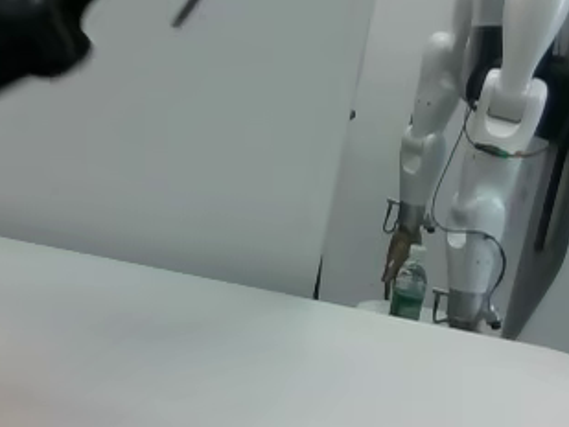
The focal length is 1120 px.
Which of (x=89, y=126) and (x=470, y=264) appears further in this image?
(x=470, y=264)

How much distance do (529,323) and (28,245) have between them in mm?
1448

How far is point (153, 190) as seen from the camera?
855mm

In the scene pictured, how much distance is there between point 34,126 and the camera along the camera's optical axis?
0.85m

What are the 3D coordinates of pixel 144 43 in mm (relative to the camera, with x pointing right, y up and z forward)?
(-104, 128, 832)

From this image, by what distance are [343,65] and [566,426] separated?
294 millimetres

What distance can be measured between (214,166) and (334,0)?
151mm

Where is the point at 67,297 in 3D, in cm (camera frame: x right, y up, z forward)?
(-14.4, -5.6, 73.9)

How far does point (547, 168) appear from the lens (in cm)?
205.8

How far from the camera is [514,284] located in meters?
2.10

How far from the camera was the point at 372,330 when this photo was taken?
797 millimetres

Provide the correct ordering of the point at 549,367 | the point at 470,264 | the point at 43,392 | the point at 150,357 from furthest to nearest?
the point at 470,264 → the point at 549,367 → the point at 150,357 → the point at 43,392

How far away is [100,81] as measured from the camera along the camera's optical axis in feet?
2.75

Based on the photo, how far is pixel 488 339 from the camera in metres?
0.83

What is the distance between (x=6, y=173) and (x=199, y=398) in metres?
0.31

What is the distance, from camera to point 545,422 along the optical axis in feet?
2.29

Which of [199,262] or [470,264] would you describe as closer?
[199,262]

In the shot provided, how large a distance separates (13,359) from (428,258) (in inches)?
68.43

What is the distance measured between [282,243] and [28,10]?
1.716 ft

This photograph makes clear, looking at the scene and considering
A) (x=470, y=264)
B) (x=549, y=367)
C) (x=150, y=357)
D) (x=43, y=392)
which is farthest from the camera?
(x=470, y=264)

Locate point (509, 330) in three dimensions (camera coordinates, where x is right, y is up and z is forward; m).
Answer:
(0.404, -0.212, 2.124)

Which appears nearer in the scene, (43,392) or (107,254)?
(43,392)

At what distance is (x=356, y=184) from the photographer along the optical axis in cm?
272.0
